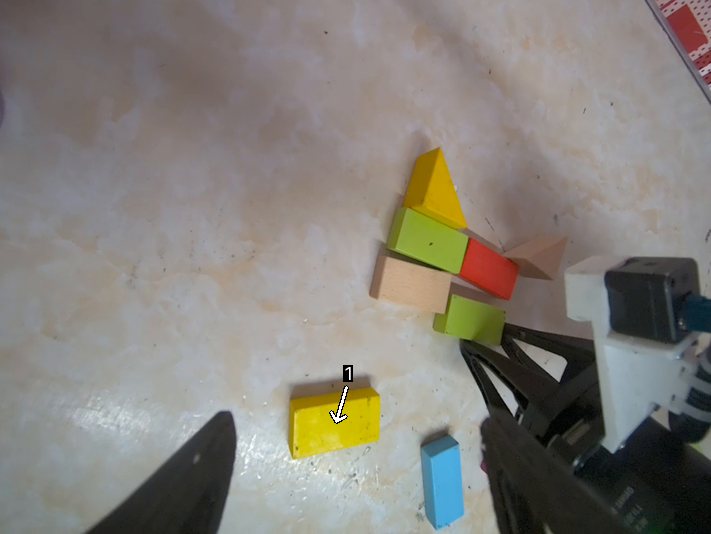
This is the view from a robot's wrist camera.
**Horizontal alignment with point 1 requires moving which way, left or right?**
left

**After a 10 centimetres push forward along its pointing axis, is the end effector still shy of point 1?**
no

